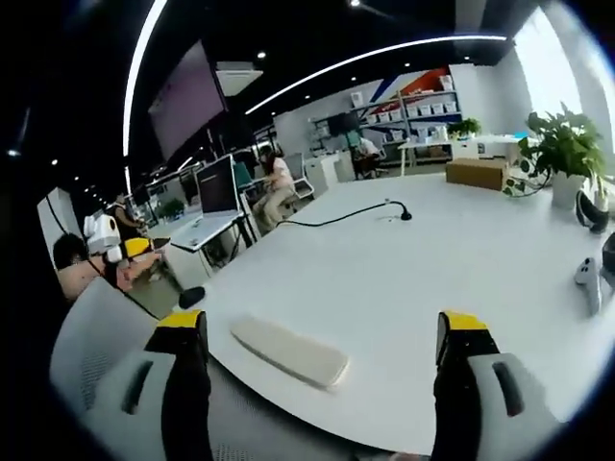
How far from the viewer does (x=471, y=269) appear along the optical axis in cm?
32.2

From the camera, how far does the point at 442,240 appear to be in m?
0.445

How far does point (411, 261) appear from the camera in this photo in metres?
0.418

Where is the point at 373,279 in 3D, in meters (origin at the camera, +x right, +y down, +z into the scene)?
(0.116, 0.118, 0.405)

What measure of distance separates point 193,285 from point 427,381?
2.411m

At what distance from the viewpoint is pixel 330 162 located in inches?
163.21

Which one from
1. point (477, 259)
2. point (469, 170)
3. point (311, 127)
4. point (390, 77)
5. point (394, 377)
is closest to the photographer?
point (394, 377)

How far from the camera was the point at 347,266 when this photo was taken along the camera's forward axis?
47.9 cm

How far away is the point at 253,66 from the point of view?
2.648 metres

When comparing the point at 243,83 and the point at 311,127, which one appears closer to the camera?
the point at 243,83

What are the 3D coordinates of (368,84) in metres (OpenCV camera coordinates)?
(1.552, -4.296, 5.077)

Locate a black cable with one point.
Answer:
[338, 218]

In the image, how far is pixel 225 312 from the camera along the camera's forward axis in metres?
0.425

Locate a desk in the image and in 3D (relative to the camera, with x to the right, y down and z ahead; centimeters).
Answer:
(327,252), at (2.6, 8.0, 57.2)

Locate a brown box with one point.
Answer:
(476, 173)

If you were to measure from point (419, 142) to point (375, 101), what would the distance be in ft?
11.008

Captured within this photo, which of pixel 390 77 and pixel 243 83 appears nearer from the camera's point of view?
pixel 243 83

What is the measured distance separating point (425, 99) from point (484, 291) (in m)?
5.976

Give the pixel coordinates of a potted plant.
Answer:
[562, 144]

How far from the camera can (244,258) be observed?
0.682 metres

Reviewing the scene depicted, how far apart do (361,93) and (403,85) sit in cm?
136.2
